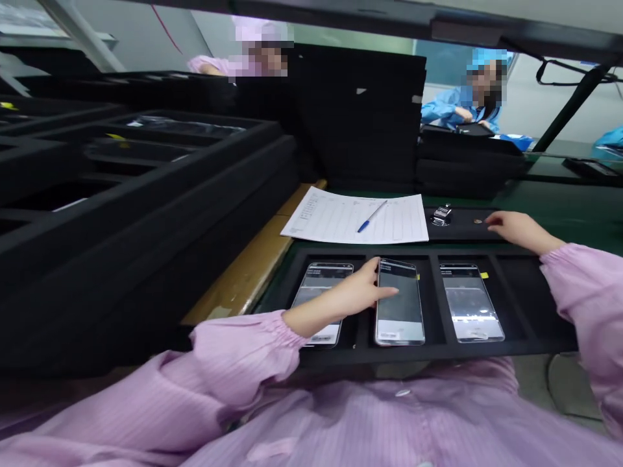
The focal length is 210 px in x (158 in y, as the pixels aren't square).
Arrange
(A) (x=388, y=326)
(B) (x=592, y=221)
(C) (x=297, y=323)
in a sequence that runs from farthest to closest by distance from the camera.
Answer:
1. (B) (x=592, y=221)
2. (A) (x=388, y=326)
3. (C) (x=297, y=323)

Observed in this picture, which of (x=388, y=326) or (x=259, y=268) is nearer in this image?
(x=388, y=326)

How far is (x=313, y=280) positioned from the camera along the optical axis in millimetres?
369

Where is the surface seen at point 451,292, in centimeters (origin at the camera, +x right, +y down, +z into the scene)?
(21.5, 13.1, 28.3)

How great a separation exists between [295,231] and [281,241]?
0.117 ft

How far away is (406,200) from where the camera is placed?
49.8 cm

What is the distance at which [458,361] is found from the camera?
0.36m

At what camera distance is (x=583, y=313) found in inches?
5.35

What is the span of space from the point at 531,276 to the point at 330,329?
345 millimetres

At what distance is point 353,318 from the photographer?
0.949 ft

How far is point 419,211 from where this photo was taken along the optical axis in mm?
440

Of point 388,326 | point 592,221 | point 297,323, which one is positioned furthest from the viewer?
point 592,221

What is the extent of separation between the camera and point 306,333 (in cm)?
23.7

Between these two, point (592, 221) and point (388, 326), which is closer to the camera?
point (388, 326)

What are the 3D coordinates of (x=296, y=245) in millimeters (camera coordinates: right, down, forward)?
(-25, 31, 456)

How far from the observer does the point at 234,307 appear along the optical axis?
37.2 centimetres

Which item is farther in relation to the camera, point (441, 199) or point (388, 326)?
point (441, 199)

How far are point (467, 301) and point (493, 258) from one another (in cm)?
12.7

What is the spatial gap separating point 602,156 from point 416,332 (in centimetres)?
205.1

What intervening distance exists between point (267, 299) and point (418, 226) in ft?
1.06

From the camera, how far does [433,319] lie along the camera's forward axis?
10.05 inches

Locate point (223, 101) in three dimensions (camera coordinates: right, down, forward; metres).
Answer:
(-0.252, -0.556, 0.838)

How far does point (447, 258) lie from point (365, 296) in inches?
7.87
